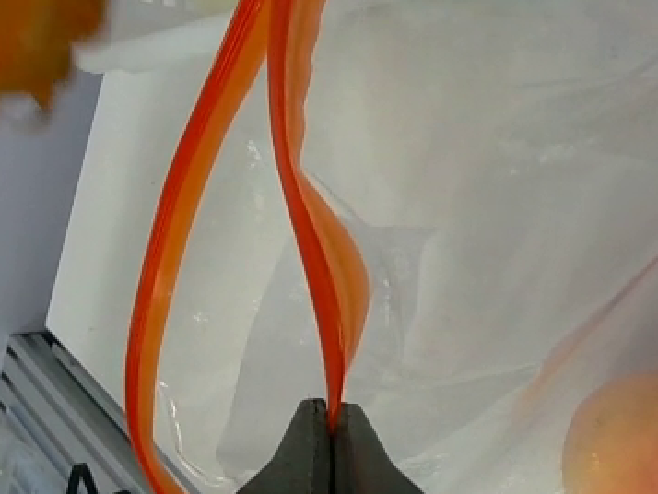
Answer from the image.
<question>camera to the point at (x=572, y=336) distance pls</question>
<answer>approx. 321 millimetres</answer>
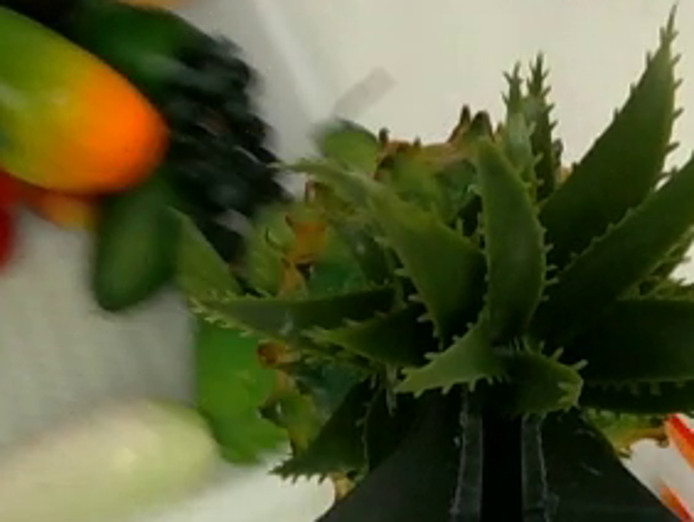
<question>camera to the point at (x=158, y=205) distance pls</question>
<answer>approx. 488 millimetres</answer>
